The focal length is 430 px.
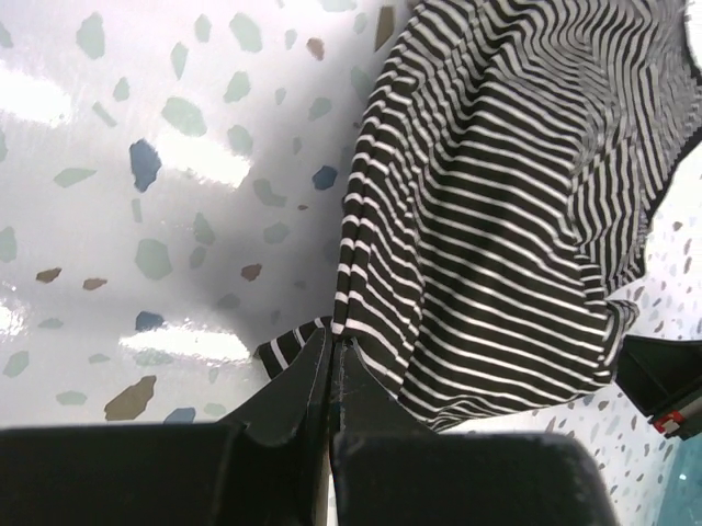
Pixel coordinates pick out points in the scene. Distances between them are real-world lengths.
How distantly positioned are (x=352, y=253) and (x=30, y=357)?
5.60 inches

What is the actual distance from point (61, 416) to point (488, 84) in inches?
10.52

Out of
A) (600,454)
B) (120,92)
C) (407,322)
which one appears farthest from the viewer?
(600,454)

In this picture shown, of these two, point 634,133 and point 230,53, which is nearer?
point 230,53

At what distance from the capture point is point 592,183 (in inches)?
12.35

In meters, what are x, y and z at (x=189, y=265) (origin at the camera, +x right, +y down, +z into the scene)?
(-0.081, 0.000, 0.203)

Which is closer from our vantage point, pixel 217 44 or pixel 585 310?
pixel 217 44

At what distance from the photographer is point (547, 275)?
25.6 cm

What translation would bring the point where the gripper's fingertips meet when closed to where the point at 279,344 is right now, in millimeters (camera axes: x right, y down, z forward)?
(-28, 11, 47)

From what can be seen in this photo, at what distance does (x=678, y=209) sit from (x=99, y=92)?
20.68 inches

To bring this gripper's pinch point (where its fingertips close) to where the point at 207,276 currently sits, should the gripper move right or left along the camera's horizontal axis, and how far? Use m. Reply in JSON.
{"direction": "left", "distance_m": 0.065}

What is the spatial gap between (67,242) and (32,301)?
2.8 cm

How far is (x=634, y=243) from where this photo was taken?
0.37 metres

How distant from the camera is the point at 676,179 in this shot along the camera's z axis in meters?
0.44

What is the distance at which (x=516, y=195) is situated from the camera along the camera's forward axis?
24.8cm

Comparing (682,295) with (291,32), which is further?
(682,295)

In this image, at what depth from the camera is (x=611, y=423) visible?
45.0cm

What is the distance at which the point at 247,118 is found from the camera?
20.6 cm

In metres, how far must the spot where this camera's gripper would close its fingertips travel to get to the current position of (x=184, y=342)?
0.10

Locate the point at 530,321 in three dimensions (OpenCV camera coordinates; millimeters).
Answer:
(101, 32, 251)

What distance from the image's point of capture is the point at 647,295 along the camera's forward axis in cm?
44.5

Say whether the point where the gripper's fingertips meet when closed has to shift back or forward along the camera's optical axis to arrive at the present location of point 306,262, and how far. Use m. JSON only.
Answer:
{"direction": "forward", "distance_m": 0.087}

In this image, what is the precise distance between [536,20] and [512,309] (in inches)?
6.72

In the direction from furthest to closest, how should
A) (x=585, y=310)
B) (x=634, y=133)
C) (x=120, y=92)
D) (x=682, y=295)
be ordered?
(x=682, y=295), (x=634, y=133), (x=585, y=310), (x=120, y=92)

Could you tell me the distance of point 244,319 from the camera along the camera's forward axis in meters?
0.22

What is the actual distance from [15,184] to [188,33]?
0.10m

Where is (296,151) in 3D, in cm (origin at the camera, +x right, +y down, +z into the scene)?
(-3.2, -6.0, 22.2)
